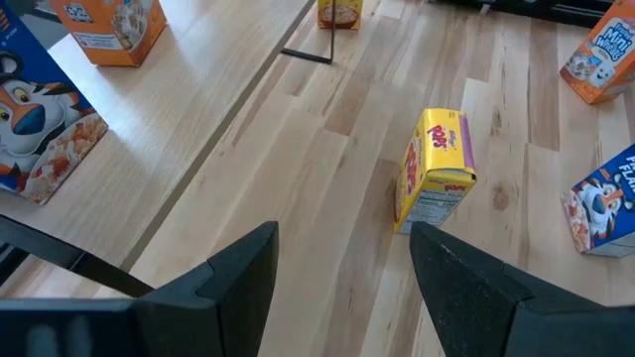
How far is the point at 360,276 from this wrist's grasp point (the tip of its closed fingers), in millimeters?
241

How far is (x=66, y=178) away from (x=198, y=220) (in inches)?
6.23

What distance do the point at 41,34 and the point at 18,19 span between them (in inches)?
96.23

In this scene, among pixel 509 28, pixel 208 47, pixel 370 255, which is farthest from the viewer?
pixel 509 28

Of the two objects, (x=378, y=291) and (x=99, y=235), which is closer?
(x=99, y=235)

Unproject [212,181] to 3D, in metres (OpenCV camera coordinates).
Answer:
(-0.131, 0.001, 0.393)

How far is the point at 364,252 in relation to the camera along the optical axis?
0.348 metres

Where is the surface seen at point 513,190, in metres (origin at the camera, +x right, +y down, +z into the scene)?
(0.235, 0.012, 0.387)

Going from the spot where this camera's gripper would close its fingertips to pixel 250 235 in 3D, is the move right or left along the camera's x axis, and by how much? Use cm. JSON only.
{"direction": "left", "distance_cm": 3.0}

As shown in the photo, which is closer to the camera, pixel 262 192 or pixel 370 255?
pixel 370 255

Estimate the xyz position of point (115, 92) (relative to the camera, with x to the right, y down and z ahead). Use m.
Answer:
(-0.170, -0.074, 0.264)

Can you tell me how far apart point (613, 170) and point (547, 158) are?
0.102m

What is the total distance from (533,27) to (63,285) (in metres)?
0.779

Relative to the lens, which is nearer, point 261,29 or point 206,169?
point 261,29

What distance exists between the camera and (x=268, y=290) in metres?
0.092

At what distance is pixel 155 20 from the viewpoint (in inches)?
11.61

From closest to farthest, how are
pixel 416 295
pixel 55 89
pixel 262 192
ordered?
pixel 55 89 → pixel 416 295 → pixel 262 192

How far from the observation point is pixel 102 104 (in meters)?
0.258

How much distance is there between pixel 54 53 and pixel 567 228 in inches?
21.84

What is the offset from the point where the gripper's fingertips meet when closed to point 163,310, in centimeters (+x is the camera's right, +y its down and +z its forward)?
(-3.1, -0.2, -6.7)

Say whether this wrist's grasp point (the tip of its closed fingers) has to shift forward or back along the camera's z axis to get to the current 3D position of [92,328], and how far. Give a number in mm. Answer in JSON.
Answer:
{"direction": "back", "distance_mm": 74}

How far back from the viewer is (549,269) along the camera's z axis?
13.27 inches

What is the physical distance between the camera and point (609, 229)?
308mm

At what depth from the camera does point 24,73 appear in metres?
0.178

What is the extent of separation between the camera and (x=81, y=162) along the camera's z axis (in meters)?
0.227

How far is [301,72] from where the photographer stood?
1.628 feet

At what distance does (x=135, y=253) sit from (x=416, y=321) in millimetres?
254
